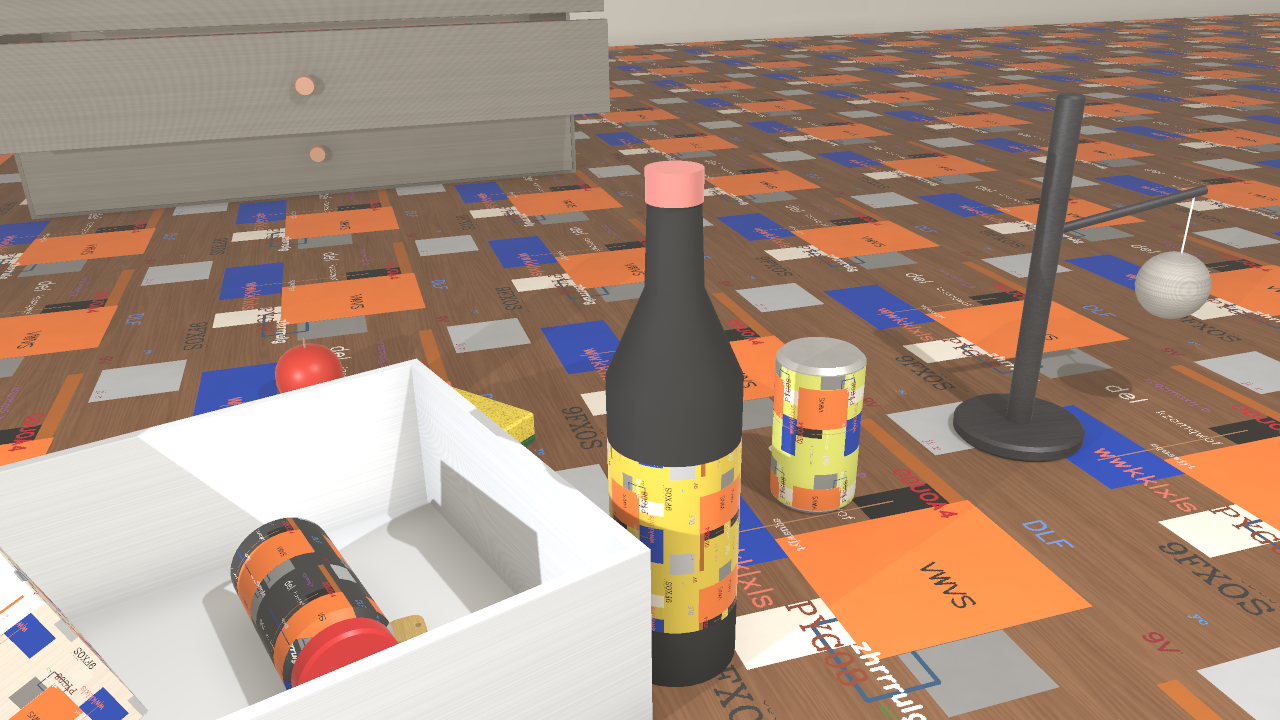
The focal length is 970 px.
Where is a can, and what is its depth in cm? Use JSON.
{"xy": [816, 423], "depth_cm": 70.6}
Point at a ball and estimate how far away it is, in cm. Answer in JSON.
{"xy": [1173, 285], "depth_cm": 79.2}
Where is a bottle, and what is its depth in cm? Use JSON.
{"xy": [679, 437], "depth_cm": 50.6}
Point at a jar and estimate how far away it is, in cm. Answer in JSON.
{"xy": [306, 601], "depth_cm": 54.8}
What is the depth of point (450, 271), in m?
1.279
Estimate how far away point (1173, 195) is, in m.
0.780
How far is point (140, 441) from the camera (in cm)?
62.0
